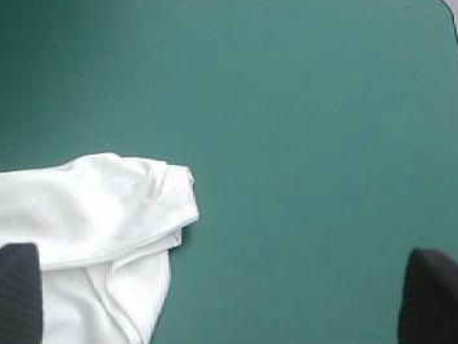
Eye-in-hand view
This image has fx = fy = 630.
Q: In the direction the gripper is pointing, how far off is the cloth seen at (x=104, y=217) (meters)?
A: Approx. 0.316 meters.
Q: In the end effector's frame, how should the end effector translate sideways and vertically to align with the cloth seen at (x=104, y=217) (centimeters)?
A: Left 8.5 centimeters, down 16.0 centimeters.
